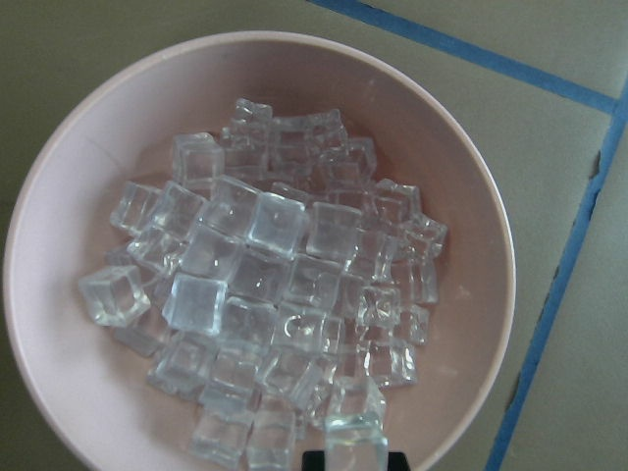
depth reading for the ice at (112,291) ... 208 mm
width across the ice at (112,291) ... 27 mm
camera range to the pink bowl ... 206 mm
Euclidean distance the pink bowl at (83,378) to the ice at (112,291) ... 41 mm
